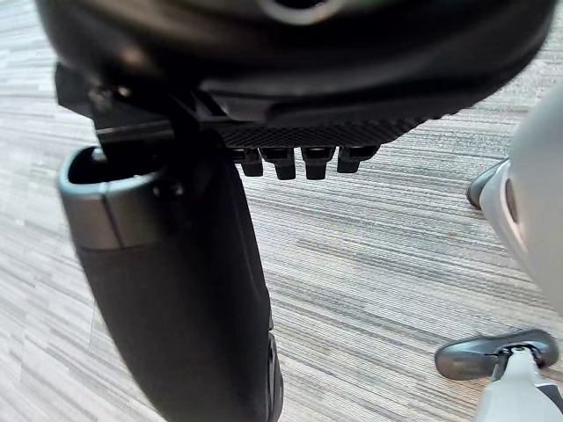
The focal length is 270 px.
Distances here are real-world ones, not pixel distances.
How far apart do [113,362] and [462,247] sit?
981mm

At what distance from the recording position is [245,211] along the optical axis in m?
0.07

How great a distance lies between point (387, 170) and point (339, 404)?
505mm

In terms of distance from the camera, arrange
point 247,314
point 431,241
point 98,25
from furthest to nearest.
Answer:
point 431,241, point 247,314, point 98,25

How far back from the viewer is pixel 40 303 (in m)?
0.91

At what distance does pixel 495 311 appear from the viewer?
1.546ft

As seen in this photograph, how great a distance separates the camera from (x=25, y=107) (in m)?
0.98

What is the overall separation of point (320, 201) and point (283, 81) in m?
0.54

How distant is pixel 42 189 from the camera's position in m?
0.93

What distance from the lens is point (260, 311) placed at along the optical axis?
0.07 meters

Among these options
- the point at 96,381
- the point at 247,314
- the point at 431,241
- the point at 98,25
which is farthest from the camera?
the point at 96,381

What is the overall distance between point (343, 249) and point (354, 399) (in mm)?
314

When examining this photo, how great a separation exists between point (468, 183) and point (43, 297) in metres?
1.30

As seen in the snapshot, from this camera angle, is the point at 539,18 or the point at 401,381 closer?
the point at 539,18

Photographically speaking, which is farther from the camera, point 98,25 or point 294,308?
point 294,308

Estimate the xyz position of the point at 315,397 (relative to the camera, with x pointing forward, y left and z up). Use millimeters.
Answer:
(584, -60, -402)

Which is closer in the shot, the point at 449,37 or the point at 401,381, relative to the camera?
the point at 449,37

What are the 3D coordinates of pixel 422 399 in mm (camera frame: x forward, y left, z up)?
(511, -260, -357)

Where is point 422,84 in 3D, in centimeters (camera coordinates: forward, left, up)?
(5.0, -2.5, 2.4)

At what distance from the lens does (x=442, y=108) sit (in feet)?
0.18

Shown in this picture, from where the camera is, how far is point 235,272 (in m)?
0.06

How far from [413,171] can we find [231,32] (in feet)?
1.80

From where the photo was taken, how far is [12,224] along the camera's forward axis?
3.229ft
